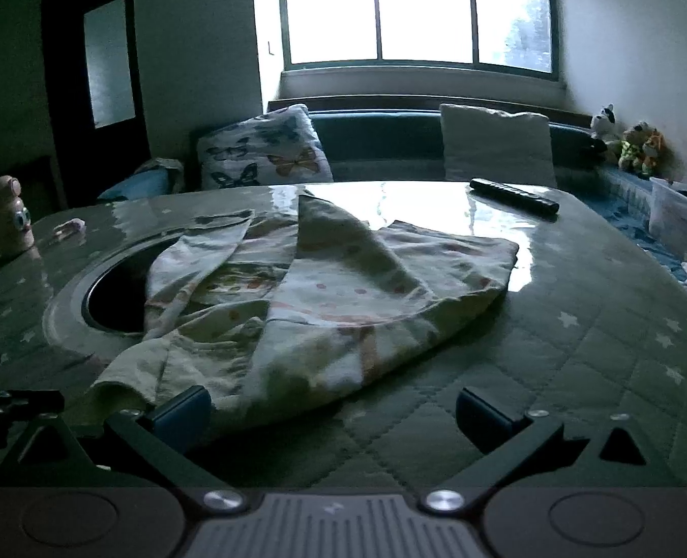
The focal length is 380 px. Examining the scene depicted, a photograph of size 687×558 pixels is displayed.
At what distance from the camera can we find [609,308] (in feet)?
0.97

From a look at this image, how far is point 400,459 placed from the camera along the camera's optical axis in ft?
0.62

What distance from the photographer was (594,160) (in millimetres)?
1687

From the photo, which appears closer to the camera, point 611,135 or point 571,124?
point 611,135

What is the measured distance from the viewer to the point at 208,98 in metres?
1.93

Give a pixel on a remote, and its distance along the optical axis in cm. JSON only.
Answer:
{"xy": [514, 196], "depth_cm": 55.6}

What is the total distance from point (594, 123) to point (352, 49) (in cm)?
172.5

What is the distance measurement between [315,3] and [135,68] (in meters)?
1.36

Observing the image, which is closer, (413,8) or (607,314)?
(607,314)

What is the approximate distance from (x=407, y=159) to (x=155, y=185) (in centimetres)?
126.2

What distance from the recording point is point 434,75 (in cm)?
231.9

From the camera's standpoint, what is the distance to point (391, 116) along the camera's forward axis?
5.947 ft

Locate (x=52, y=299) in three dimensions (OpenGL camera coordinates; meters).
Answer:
(-0.354, -0.020, -0.361)

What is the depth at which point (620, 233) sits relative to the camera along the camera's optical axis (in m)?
0.46

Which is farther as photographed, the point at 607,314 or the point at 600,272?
the point at 600,272

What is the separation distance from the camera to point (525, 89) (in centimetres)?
227.2

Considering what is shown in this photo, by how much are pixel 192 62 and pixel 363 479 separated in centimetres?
232.3

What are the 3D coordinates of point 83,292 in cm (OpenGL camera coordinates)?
(-31.1, -1.2, -37.7)
